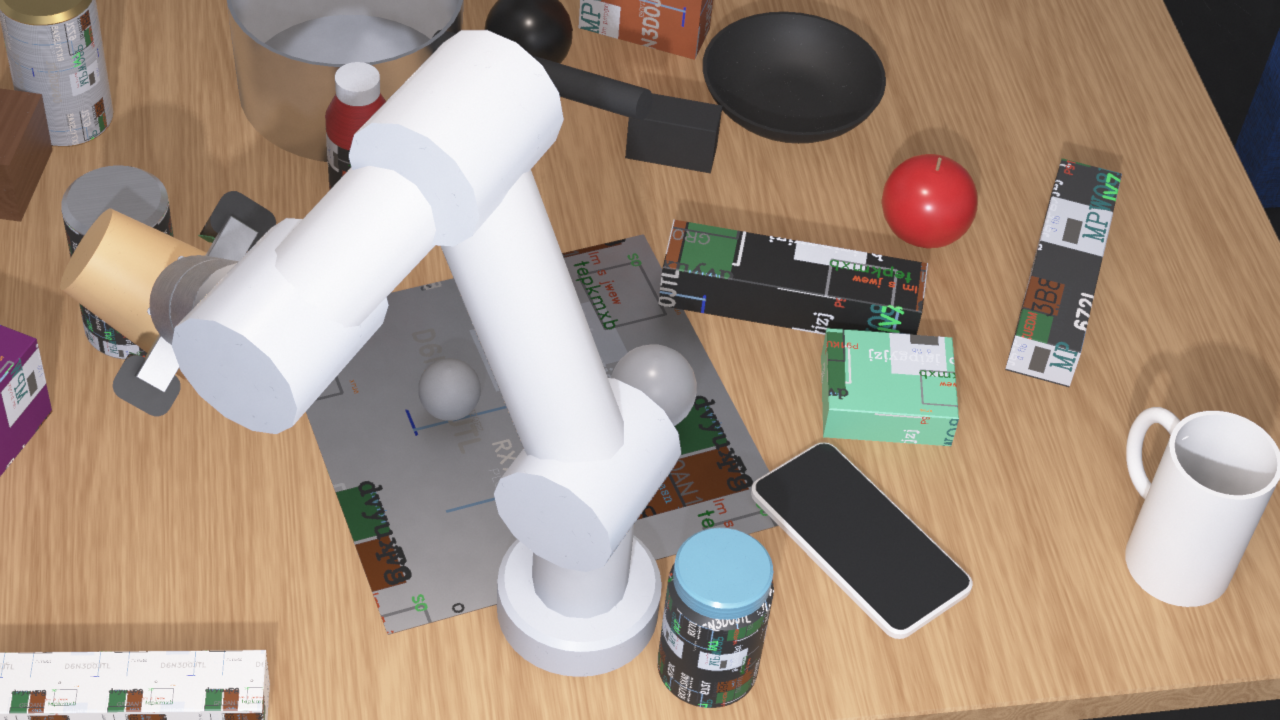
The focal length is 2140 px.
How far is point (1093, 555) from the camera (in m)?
1.37
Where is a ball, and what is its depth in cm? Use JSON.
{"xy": [660, 378], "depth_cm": 137.3}
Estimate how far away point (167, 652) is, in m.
1.23
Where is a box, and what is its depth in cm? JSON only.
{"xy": [676, 134], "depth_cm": 155.4}
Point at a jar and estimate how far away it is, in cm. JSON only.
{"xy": [715, 617], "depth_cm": 120.4}
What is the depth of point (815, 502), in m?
1.37
